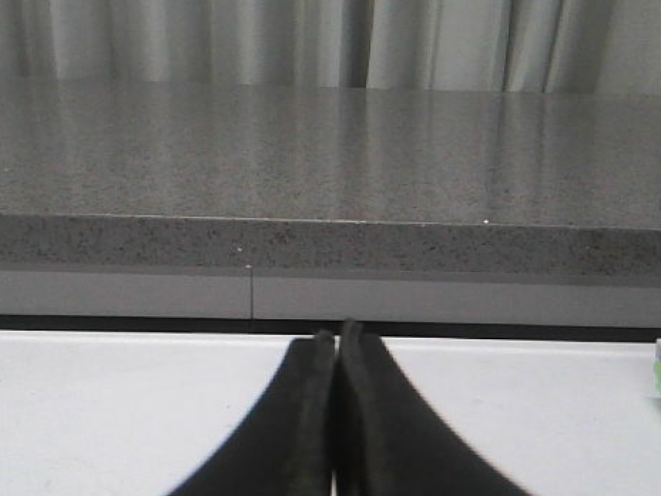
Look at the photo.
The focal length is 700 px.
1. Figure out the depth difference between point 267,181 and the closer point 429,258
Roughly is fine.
Point 267,181 is farther by 83 mm.
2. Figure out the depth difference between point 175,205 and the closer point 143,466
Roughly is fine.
Point 175,205 is farther by 130 mm.
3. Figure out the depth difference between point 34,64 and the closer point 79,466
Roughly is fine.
Point 34,64 is farther by 725 mm.
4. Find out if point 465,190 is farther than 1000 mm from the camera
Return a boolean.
False
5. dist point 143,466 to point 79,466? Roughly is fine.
~36 mm
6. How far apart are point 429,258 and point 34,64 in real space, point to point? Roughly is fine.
About 878 mm, straight-line.
